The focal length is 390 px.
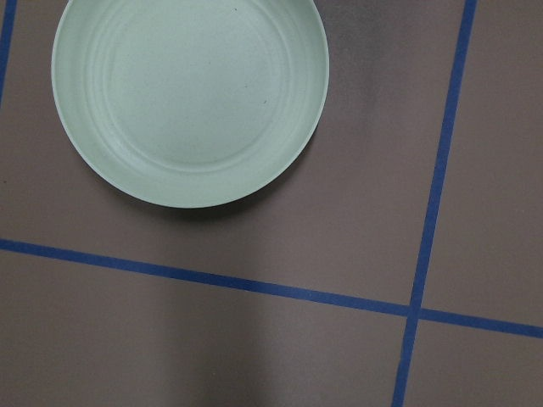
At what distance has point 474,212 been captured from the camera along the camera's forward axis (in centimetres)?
34.8

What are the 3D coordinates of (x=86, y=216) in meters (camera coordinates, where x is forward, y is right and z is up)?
(0.359, -0.170, -0.013)

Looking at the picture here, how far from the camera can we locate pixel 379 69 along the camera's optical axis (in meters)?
0.346

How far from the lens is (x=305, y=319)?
14.00 inches

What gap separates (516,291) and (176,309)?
1.005 ft

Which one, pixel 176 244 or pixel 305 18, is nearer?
pixel 305 18

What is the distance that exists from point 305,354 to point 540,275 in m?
0.221

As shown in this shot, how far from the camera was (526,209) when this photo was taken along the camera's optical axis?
13.63 inches

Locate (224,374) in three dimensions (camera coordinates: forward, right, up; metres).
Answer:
(0.359, -0.043, -0.158)

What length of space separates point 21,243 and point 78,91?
0.152 meters

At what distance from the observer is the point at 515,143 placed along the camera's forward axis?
34.5 centimetres

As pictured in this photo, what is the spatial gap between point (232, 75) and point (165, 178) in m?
0.108

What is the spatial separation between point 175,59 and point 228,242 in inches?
6.68

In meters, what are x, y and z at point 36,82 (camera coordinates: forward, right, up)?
(0.356, -0.215, 0.109)

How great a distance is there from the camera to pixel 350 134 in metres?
0.349

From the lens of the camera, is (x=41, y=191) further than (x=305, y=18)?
Yes

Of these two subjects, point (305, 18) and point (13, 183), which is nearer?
point (305, 18)

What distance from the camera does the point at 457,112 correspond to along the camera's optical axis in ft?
1.134

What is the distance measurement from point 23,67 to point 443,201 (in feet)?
1.309

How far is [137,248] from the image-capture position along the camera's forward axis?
358 mm

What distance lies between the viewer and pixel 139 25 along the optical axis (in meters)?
0.345
